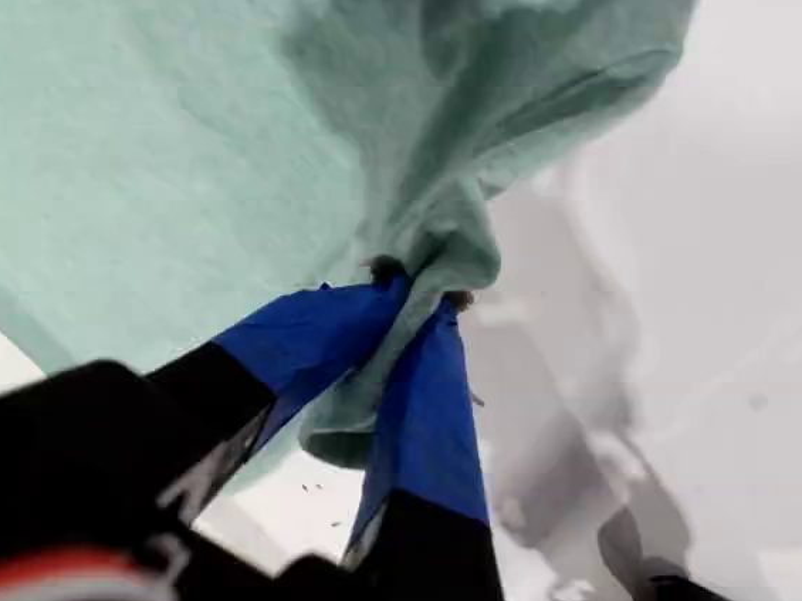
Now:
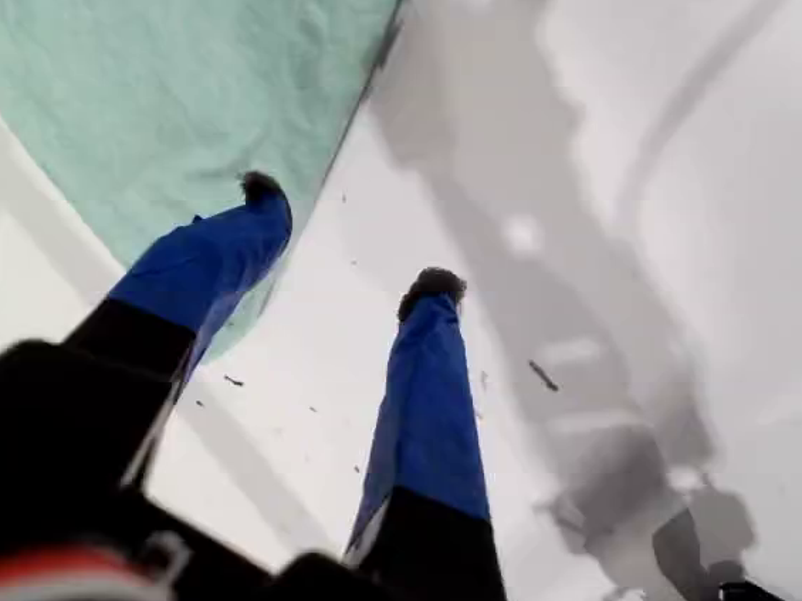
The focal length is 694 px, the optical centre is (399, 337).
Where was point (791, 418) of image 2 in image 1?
[721, 414]
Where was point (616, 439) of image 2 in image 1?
[550, 440]
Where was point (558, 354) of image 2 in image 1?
[485, 358]
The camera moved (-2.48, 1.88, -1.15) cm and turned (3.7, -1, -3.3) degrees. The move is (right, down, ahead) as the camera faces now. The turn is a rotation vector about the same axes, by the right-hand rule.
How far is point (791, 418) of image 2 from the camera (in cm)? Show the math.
Match in image 1: (721, 414)
Lens distortion: small
Corrected for the turn = (721, 414) rotated by (-3.7, 1, 3.3) degrees = (733, 480)
Parallax in y = 480 − 418 = 62 px
Pixels from centre = 480 − 337 = 143 px
Depth = (focal length × move down − pixels from centre × move ahead) ÷ parallax = (694 × 1.88 − 143 × (-1.15)) ÷ 62 = (1304.72 − (-164.45)) ÷ 62 = 1469.17 ÷ 62 = 23.7 cm
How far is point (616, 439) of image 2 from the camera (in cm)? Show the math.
Match in image 1: (550, 440)
Lens distortion: small
Corrected for the turn = (550, 440) rotated by (-3.7, 1, 3.3) degrees = (557, 496)
Parallax in x = 557 − 616 = -59 px
Pixels from centre = 557 − 399 = 158 px
Depth = (focal length × move right − pixels from centre × move ahead) ÷ parallax = (694 × (-2.48) − 158 × (-1.15)) ÷ (-59) = (-1721.12 − (-181.7)) ÷ (-59) = -1539.42 ÷ (-59) = 26.1 cm
